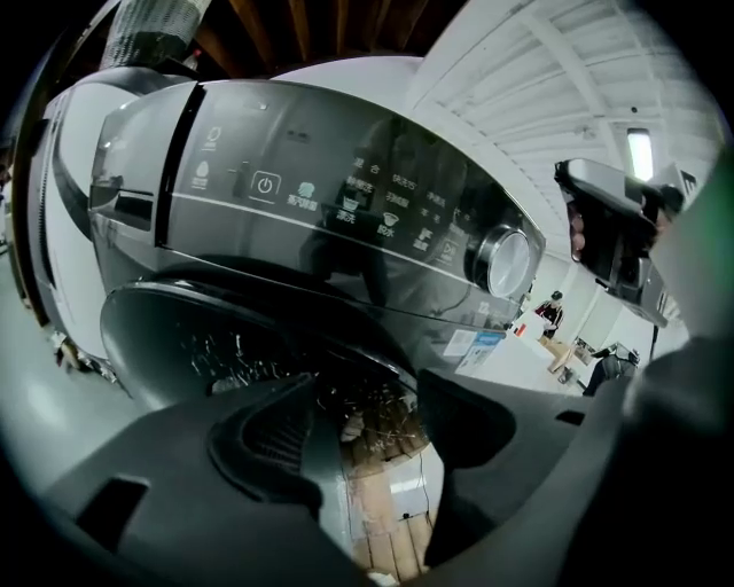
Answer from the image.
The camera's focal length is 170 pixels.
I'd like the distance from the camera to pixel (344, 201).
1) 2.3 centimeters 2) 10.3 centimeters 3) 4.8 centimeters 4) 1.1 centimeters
2
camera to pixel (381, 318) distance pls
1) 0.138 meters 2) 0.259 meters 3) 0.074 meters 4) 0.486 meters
1
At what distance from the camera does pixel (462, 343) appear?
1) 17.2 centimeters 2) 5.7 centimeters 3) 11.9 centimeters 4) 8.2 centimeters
1
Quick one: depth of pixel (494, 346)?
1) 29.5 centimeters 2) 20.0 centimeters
2
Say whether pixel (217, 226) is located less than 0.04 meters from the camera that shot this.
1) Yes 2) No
2
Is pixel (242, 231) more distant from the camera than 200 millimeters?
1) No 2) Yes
1
